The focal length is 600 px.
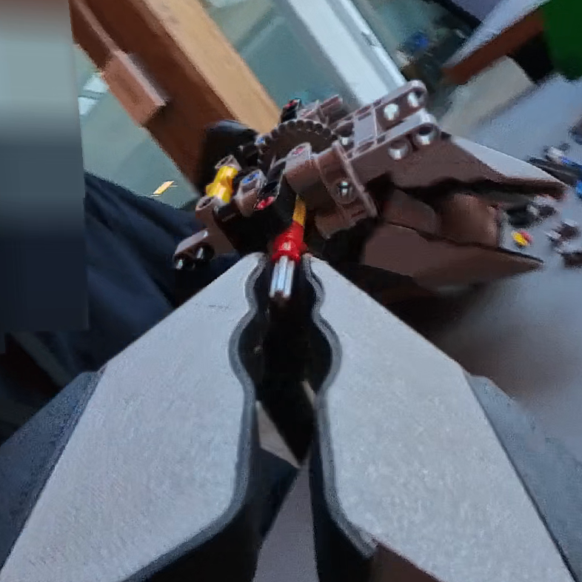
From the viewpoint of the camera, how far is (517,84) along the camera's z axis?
4.66m

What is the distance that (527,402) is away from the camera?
260 millimetres

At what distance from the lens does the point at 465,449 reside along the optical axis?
0.267 feet

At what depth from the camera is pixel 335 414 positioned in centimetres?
8.7

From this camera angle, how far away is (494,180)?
276 mm

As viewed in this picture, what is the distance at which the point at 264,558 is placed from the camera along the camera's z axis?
292mm
